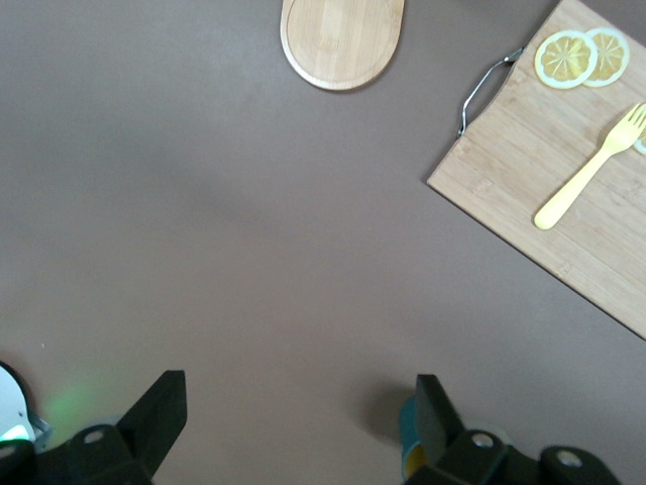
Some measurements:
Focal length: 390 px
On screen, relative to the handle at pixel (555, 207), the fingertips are lower.
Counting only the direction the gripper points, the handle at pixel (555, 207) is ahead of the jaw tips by 27.7 cm.
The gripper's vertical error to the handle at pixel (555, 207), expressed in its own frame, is 8.2 cm up.
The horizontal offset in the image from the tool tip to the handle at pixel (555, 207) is 26.5 cm right.
